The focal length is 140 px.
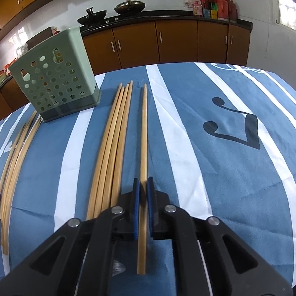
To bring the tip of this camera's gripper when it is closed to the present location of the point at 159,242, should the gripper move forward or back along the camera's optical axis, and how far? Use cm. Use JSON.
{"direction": "back", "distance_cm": 3.3}

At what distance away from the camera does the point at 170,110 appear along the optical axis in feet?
0.625

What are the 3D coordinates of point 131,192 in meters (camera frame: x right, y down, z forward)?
(-0.012, 0.033, 0.101)

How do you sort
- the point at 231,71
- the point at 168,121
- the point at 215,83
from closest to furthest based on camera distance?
1. the point at 168,121
2. the point at 215,83
3. the point at 231,71

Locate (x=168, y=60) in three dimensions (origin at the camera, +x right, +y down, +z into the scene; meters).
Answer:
(0.211, -0.857, 1.169)

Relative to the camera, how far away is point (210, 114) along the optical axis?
0.178m

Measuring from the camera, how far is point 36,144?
185mm

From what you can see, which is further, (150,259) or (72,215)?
(72,215)

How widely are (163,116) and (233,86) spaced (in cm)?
17.8

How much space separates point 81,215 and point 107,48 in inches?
51.60

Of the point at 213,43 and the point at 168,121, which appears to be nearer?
the point at 168,121

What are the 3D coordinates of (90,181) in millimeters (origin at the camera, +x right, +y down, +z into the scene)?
(-61, 35, 137)

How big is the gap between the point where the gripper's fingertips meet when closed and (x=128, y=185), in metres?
0.015

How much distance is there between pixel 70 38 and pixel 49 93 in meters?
0.102

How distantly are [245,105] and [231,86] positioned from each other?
0.064 m

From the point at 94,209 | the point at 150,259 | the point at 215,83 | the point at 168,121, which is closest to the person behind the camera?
the point at 150,259

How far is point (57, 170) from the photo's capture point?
14.9cm

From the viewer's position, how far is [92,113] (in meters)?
0.209

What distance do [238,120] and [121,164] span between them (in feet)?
0.550

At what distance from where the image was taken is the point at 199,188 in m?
0.120

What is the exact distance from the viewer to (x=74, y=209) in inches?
4.63

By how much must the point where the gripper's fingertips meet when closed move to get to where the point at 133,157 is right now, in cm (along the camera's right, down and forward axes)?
(-1.2, -2.7, 2.1)

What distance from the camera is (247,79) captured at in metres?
0.250

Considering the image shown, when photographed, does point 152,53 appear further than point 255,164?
Yes

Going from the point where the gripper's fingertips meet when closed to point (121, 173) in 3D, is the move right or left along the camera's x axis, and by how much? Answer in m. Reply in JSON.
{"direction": "left", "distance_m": 0.024}

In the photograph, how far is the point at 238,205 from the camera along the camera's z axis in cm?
10.3

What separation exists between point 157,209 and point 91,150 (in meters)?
0.117
